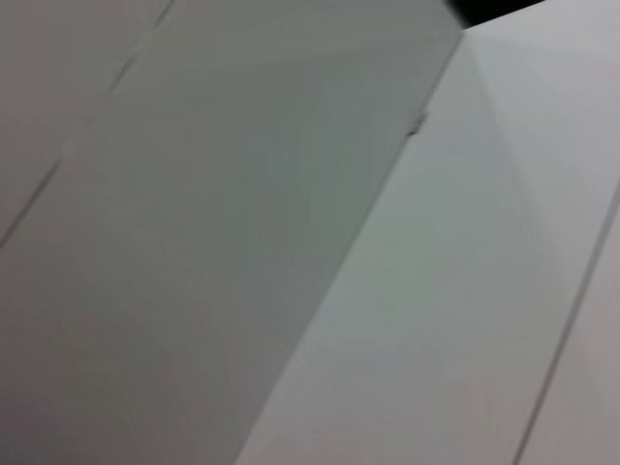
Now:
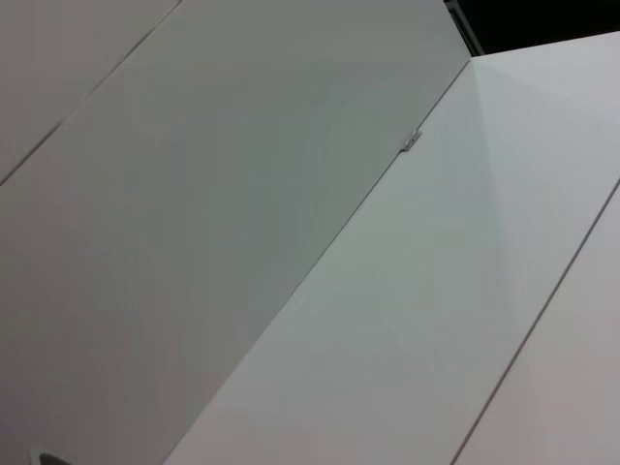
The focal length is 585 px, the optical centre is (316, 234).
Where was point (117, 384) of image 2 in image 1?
[159, 416]
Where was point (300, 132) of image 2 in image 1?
[304, 132]
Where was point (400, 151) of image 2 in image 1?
[408, 134]
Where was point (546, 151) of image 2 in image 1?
[561, 109]
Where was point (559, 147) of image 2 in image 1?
[574, 103]
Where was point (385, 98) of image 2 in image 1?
[384, 84]
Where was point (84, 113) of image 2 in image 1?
[83, 147]
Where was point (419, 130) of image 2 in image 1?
[424, 111]
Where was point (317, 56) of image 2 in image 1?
[308, 52]
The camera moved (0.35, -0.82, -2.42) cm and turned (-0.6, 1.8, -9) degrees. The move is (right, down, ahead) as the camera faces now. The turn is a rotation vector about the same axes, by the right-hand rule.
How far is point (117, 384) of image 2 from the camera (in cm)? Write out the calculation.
In image 1: (159, 416)
Lens distortion: small
With the camera's turn undone = (159, 416) rotated by (0.6, -1.8, 9) degrees = (113, 383)
Parallax in x = 113 − 117 = -4 px, too small to triangulate
Depth by eye ≈ 75.1 cm
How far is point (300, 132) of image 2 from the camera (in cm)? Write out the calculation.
In image 1: (304, 132)
Lens distortion: small
With the camera's turn undone = (304, 132) rotated by (0.6, -1.8, 9) degrees = (302, 124)
Parallax in y = 124 − 132 = -8 px, too small to triangulate
Depth by eye ≈ 84.2 cm
